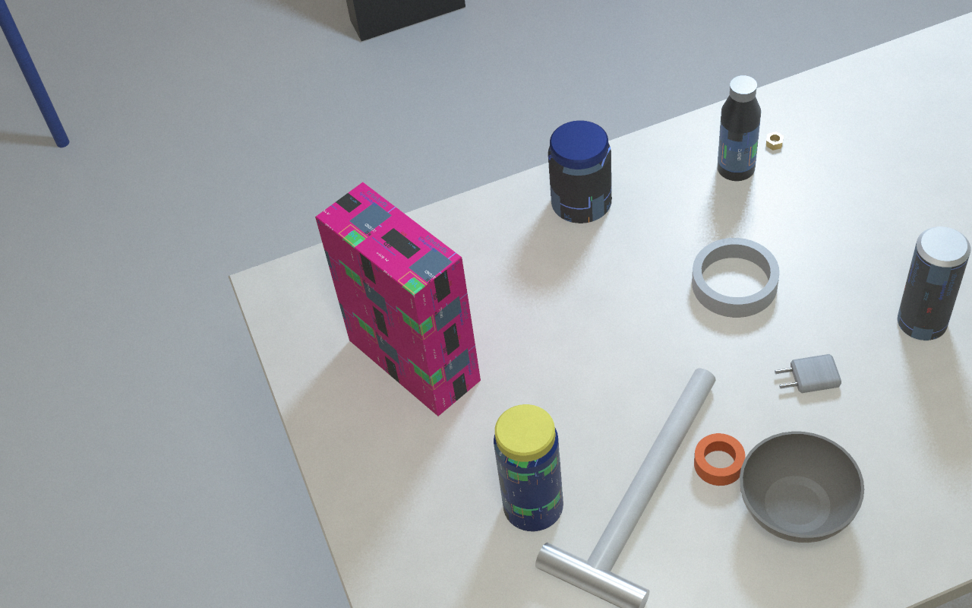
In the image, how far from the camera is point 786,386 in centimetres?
143.4

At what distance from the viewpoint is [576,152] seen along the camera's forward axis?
60.19 inches

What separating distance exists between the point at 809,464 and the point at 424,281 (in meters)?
0.431

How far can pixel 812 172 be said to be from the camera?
1.625 metres

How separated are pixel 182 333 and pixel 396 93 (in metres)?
0.723

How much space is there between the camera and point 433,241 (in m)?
1.328

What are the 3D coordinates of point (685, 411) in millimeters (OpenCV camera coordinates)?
(206, 111, 1405)

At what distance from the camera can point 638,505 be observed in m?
1.345

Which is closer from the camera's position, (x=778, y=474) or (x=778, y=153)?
(x=778, y=474)

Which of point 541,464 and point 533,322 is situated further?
point 533,322

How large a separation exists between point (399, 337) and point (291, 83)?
1687 mm

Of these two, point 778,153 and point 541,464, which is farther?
point 778,153

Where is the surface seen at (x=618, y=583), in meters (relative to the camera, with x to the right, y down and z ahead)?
(0.126, 0.265, 1.293)

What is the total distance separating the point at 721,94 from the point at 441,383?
5.242 feet

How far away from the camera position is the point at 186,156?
2.854 meters

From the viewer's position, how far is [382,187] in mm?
2753

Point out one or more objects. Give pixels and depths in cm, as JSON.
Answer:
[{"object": "can", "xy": [933, 283], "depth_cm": 138.4}, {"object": "charger", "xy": [812, 374], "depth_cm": 143.3}]

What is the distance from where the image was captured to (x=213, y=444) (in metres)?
2.407
